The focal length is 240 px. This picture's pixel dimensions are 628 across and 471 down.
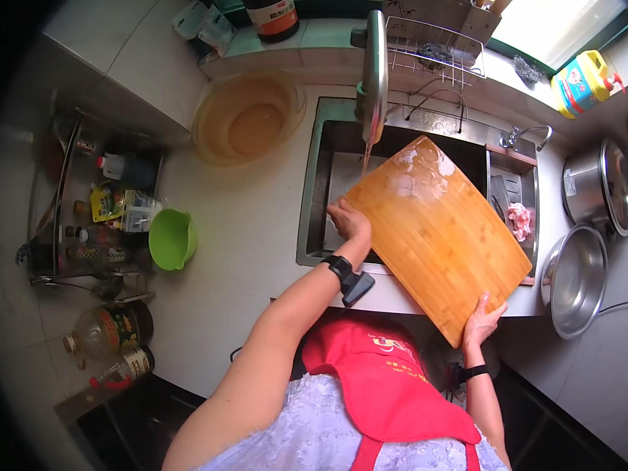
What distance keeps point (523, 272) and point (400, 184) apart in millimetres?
404

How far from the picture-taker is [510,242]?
0.46m

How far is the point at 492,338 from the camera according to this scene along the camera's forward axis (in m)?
1.03

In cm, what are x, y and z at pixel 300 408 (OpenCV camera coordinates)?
(-1.9, 16.7, 19.2)

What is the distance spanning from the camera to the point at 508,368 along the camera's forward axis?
79.0 centimetres

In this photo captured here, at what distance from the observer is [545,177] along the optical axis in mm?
474

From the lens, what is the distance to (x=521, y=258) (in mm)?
445

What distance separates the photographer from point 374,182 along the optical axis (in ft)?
1.86

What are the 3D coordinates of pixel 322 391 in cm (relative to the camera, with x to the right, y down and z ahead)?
(0.5, 18.2, 24.1)

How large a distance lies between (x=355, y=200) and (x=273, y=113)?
0.33m

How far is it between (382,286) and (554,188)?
2.162 feet

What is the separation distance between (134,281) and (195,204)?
293 mm

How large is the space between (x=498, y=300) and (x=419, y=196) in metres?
0.33

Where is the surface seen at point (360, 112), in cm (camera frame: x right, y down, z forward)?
(10.7, -30.3, 53.2)

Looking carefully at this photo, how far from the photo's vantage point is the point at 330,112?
57.7cm

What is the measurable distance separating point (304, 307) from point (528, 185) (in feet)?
2.39

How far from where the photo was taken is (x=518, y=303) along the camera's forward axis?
0.47 meters

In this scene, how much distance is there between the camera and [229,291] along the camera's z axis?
594mm
